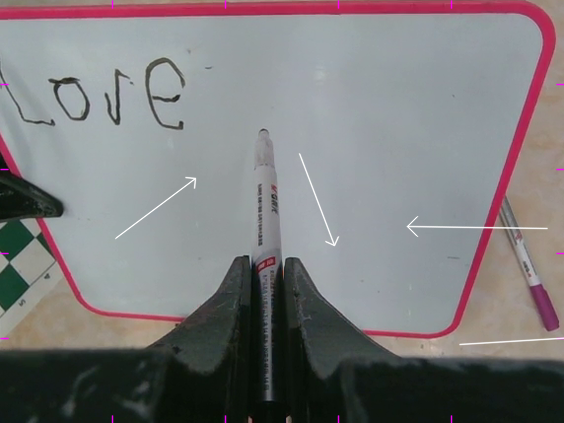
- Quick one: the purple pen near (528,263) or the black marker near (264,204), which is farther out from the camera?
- The purple pen sits farther back.
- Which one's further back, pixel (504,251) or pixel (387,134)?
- Pixel (504,251).
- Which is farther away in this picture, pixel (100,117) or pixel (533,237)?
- It's pixel (533,237).
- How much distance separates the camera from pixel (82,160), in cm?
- About 30.8 cm from the camera.
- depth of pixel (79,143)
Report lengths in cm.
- It's about 30.0 cm away.
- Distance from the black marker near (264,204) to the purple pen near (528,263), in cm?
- 34.4 cm or so.
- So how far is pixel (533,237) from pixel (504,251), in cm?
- I'd say 3.2 cm.
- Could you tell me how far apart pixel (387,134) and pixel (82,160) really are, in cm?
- Approximately 21.5 cm.
